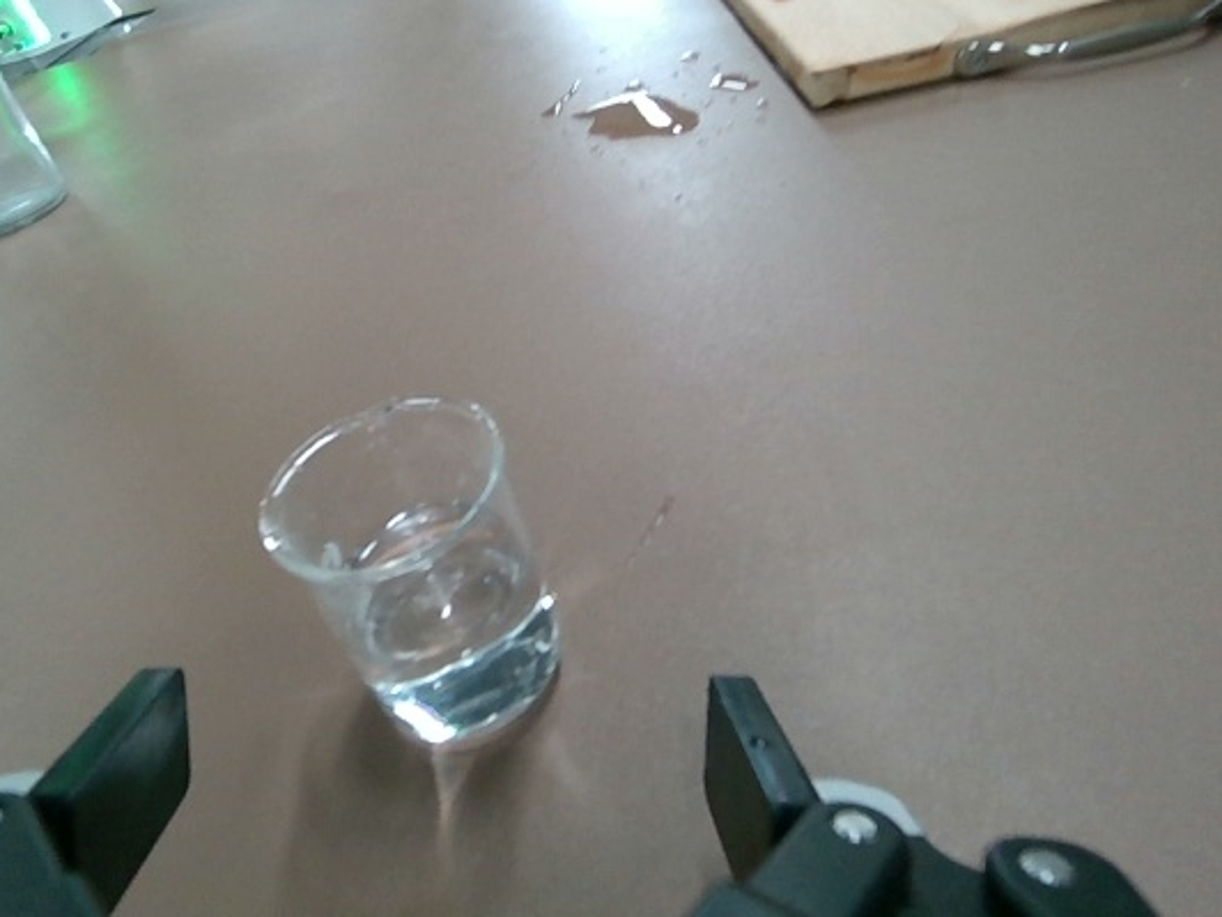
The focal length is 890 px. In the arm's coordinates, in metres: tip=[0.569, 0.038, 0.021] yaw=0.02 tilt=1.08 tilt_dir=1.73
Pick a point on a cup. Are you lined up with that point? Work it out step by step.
Cup: at (419, 573)
Where the gripper would land if it went straight down: (497, 773)
Gap right in the picture ≈ 0.000 m
Gap up in the picture ≈ 0.009 m
Picture right, in the arm's axes = (cos(yaw), sin(yaw)) = (cos(0.02), sin(0.02)) = (1.000, 0.020)
Picture up, in the arm's axes = (-sin(yaw), cos(yaw)) = (-0.020, 1.000)
Move = gap right * picture right + gap up * picture up = 0.000 * (1.000, 0.020) + 0.009 * (-0.020, 1.000) = (0.000, 0.009) m
Goal = tip + move = (0.569, 0.038) + (0.000, 0.009) = (0.569, 0.047) m
Length of the move = sqrt(0.000^2 + 0.009^2) = 0.009 m
Lined up (within 0.02 m)? 0.009 < 0.02, so yes
